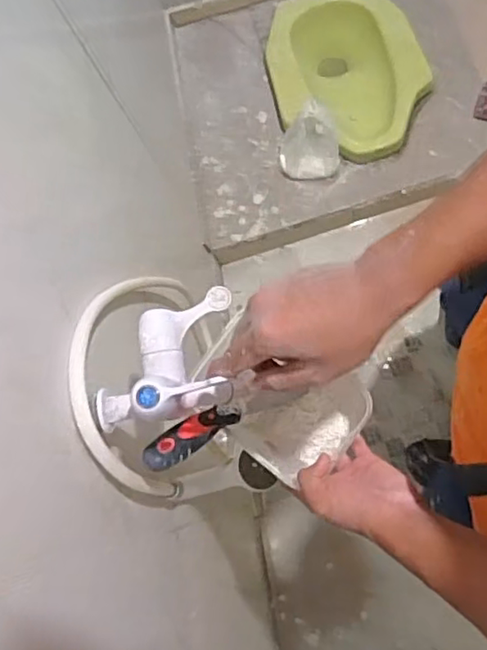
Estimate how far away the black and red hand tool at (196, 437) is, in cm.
57.7
